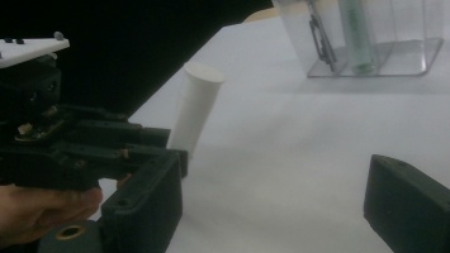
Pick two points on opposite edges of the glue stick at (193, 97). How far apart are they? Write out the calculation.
Real size ≈ 6.1 cm
Opposite edges: (173, 148), (207, 66)
Size in pixels = √((207 - 173)² + (148 - 66)²) = 89 px
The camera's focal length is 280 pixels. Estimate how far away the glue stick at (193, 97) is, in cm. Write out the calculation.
Depth = focal length · real size / size in pixels = 280 · 6.1 / 89 = 19.2 cm
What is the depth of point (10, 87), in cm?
16.6
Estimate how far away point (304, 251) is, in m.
0.186
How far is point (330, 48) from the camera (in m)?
0.273
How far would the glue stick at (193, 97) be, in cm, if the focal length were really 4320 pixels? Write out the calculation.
Depth = focal length · real size / size in pixels = 4320 · 6.1 / 89 = 296.1 cm
